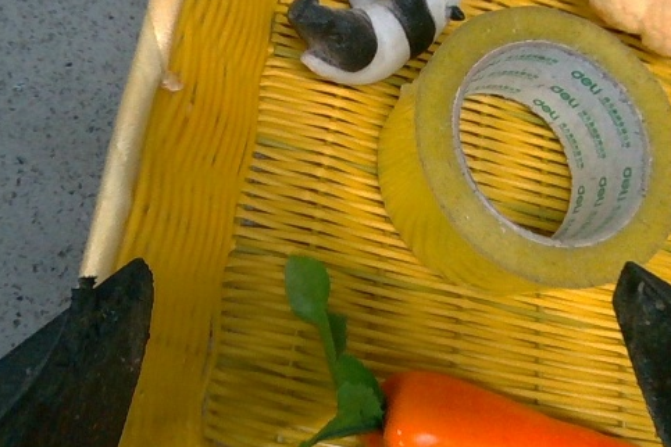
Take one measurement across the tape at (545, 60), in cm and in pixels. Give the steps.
Real span ≈ 10.8 cm
Opposite edges: (520, 7), (540, 290)
Span in pixels = √((540 − 520)² + (290 − 7)²) = 284 px
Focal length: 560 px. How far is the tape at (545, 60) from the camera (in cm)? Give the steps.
Depth = focal length × real span / span in pixels = 560 × 10.8 / 284 = 21.3 cm
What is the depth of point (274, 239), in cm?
22.3
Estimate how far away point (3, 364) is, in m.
0.072
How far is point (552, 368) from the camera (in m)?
0.227
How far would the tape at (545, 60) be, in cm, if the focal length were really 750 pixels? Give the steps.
Depth = focal length × real span / span in pixels = 750 × 10.8 / 284 = 28.5 cm
